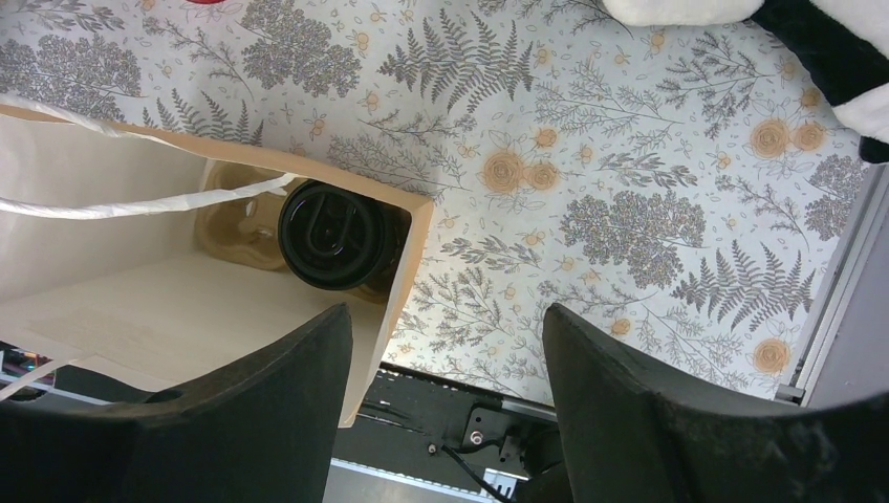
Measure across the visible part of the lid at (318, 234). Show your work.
Actual size ≈ 8.9 cm
Edge pixels: (279, 221), (391, 258)
Size in pixels = √((391 − 279)² + (258 − 221)²) = 118 px
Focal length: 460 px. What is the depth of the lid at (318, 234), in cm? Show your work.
Depth = focal length × actual size ÷ size in pixels = 460 × 8.9 ÷ 118 = 34.7 cm
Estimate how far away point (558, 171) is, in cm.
47.8
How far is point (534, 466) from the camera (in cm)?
47.0
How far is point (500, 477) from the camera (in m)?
0.52
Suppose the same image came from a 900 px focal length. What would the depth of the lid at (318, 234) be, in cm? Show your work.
Depth = focal length × actual size ÷ size in pixels = 900 × 8.9 ÷ 118 = 67.9 cm
